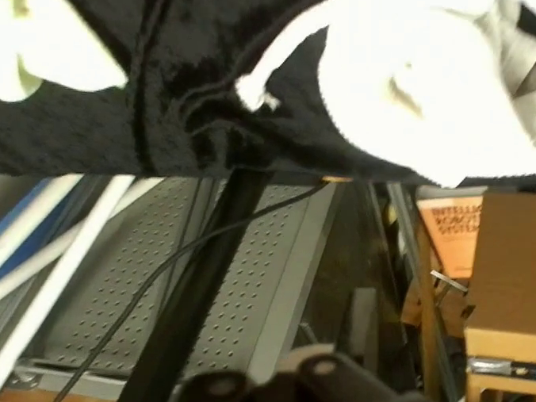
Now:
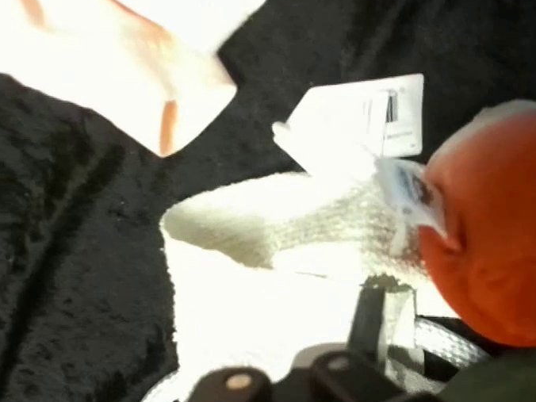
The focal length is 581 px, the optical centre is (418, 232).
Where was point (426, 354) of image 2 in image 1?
[523, 8]
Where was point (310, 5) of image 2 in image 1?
out of view
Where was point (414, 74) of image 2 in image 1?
out of view
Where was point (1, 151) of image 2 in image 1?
out of view
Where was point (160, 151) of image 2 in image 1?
out of view
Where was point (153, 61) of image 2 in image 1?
out of view
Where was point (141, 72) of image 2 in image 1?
out of view
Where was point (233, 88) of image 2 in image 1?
out of view
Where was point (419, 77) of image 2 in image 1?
out of view
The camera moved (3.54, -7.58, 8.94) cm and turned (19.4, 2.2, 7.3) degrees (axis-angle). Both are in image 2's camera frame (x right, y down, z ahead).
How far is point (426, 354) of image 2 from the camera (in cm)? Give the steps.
Same point in image 1: (523, 8)
Lens distortion: small
With the camera's turn undone = (523, 8) rotated by (-19.4, -2.2, -7.3) degrees = (478, 206)
Shift in y = 206 - 354 = -148 px
Pixels from centre = 206 - 232 = -26 px
Depth = (focal length · move down - pixels from centre · move ahead) / shift = (581 · (-7.58) - (-26) · 8.94) / (-148) = (-4403.98 - (-232.44)) / (-148) = -4171.54 / (-148) = 28.2 cm
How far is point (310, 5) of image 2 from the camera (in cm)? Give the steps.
Same point in image 1: out of view, so can't triangulate
Depth by eye ≈ 19.5 cm
